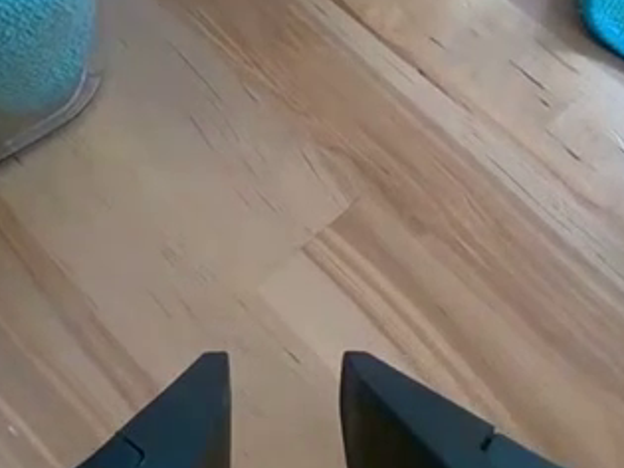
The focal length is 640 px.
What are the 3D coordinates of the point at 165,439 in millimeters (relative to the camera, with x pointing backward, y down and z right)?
(-70, 23, -17)

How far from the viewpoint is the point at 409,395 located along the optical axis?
8.7 centimetres

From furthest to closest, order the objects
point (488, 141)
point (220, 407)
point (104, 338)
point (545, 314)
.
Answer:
1. point (488, 141)
2. point (545, 314)
3. point (104, 338)
4. point (220, 407)

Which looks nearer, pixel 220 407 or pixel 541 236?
pixel 220 407

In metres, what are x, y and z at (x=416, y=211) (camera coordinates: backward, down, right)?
(-0.190, -0.006, 0.029)

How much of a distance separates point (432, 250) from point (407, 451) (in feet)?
0.371

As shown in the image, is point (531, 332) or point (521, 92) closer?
point (531, 332)

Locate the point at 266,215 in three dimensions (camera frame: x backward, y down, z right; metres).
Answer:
(-0.183, -0.005, -0.013)

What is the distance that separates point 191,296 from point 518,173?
0.104 meters

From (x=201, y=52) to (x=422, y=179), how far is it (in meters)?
0.079

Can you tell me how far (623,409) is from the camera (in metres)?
0.173

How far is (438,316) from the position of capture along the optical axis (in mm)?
177

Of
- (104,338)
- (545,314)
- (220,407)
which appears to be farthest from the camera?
(545,314)

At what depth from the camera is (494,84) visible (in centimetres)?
21.4

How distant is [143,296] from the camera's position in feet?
0.548

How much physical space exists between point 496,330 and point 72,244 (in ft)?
0.383

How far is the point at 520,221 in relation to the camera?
0.635ft

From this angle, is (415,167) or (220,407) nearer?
(220,407)

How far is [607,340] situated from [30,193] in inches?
6.43

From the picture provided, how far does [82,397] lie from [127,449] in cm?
9.6

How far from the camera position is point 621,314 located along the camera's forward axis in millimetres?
185

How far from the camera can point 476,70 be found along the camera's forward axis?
21.5cm

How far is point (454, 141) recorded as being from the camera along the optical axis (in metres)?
0.202
